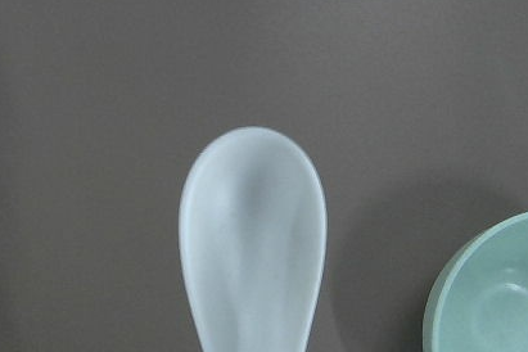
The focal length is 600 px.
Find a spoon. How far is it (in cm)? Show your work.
Position in the image: (252, 203)
Opposite edges: (190, 306), (315, 306)
Size in the image = 315 - 190 = 125 px
Actual size: about 4.1 cm
Distance = focal length * actual size / size in the image = 600 * 4.1 / 125 = 19.7 cm
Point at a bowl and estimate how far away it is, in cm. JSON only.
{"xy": [527, 321], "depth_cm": 33.5}
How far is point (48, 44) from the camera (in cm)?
34.7
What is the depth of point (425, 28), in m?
0.361
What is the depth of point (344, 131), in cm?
35.0
